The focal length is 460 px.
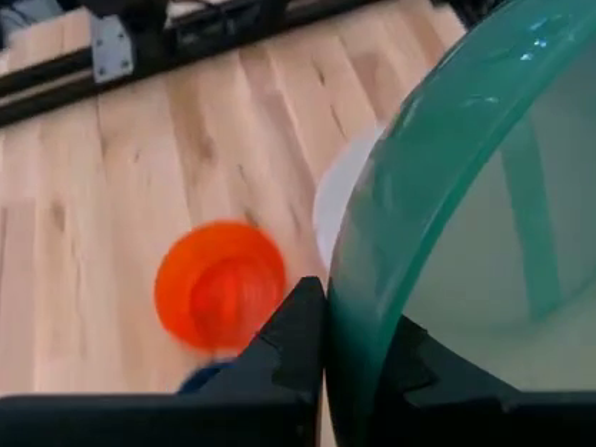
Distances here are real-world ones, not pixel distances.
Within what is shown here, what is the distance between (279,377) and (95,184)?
0.517m

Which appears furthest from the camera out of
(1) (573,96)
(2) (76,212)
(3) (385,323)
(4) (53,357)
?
(2) (76,212)

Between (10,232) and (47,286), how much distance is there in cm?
9.2

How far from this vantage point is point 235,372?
61 millimetres

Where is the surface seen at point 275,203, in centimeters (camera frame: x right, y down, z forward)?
(-2.4, -2.1, 47.6)

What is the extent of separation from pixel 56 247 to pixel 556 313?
1.589 feet

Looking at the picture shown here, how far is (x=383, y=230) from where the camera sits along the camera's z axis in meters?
0.077

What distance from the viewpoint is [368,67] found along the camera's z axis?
538 millimetres

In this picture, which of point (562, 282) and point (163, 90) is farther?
point (163, 90)

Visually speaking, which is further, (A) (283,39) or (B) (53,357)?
(A) (283,39)

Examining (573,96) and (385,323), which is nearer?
(385,323)

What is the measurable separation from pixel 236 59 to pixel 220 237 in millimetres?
259

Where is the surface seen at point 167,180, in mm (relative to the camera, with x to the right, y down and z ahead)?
(-144, -47, 508)

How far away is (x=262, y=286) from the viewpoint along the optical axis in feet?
1.434

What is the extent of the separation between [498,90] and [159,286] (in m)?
0.381

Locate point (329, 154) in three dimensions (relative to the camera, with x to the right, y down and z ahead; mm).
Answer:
(33, -73, 492)

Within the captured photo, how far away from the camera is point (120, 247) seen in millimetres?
479

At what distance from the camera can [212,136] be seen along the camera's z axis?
0.526m

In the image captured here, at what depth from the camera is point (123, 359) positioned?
42.6cm

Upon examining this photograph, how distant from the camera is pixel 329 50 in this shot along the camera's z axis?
55.8 cm

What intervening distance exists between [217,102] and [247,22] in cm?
11.5

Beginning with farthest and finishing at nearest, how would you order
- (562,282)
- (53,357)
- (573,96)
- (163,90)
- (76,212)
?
1. (163,90)
2. (76,212)
3. (53,357)
4. (562,282)
5. (573,96)

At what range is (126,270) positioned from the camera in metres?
0.467
